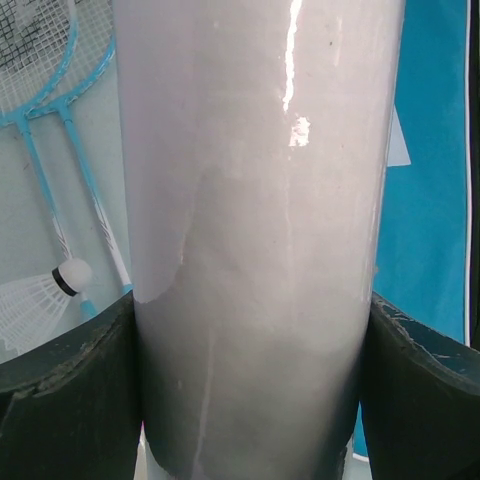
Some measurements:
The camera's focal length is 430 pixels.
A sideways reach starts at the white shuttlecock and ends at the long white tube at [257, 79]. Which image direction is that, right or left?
right
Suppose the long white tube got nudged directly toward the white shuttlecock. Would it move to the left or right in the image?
left
